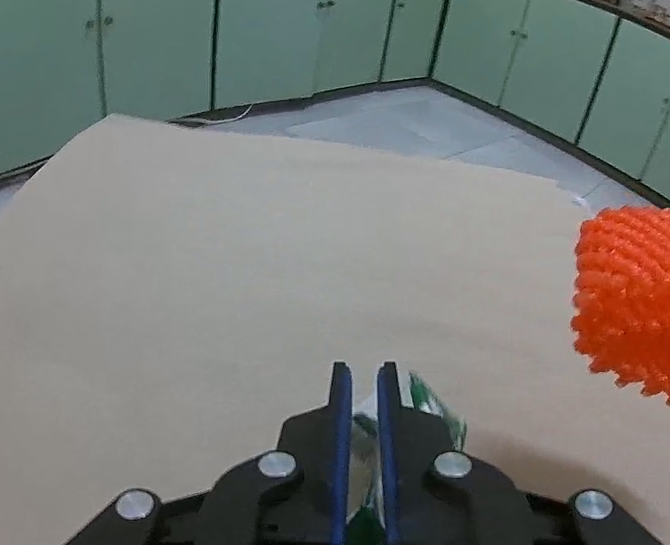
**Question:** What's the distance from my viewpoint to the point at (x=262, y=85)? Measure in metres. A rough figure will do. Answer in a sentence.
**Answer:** Seen from the camera, the point at (x=262, y=85) lies at a depth of 1.69 metres.

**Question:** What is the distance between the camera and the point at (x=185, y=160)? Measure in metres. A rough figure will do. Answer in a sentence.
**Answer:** The distance from the camera to the point at (x=185, y=160) is 0.41 metres.

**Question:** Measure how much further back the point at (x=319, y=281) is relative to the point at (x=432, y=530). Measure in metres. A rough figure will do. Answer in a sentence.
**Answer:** Behind the point at (x=432, y=530), at a greater camera distance, sits the point at (x=319, y=281), by 0.24 metres.

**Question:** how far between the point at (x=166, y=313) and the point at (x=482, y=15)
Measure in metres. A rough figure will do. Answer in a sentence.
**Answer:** The distance from the point at (x=166, y=313) to the point at (x=482, y=15) is 2.34 metres.

